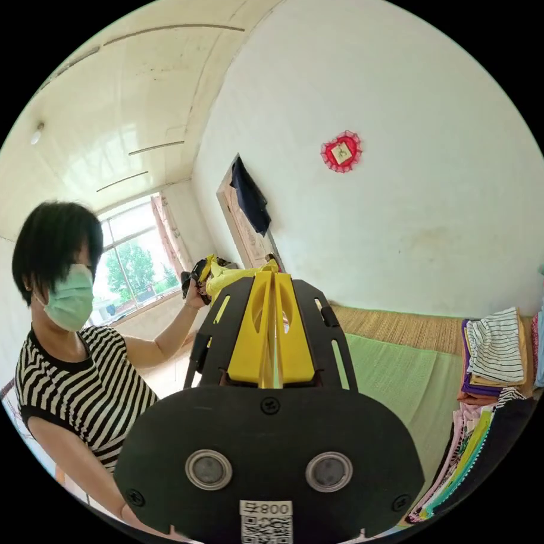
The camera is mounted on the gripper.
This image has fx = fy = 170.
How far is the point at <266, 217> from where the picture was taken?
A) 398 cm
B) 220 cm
B
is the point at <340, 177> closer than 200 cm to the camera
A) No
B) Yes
B
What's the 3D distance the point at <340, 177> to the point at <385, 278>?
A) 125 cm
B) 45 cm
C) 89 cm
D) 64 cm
C
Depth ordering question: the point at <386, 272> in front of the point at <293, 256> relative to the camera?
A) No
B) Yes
B
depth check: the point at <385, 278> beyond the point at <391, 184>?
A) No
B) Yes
B
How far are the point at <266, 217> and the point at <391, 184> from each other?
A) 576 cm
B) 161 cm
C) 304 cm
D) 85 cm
B
